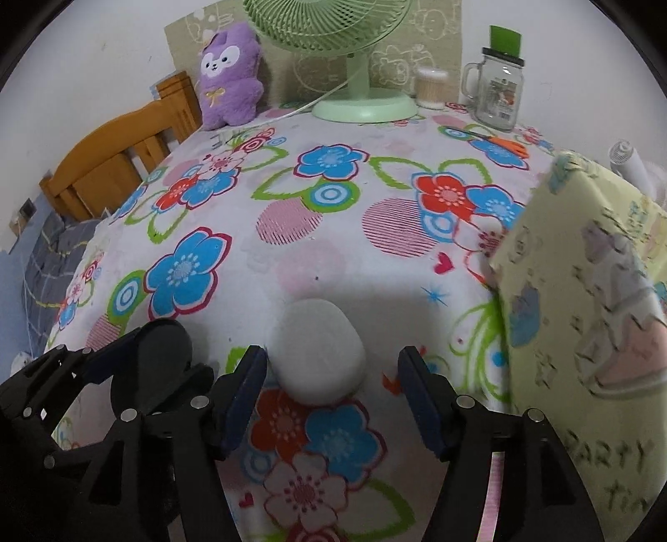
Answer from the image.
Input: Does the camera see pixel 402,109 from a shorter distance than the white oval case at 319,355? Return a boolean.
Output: False
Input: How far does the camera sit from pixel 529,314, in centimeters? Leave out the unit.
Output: 9.2
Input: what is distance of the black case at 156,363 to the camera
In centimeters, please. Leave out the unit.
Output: 11.7
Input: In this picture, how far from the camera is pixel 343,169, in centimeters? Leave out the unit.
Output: 23.1
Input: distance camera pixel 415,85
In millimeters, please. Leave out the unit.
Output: 336
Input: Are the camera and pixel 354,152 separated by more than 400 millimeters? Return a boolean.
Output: False
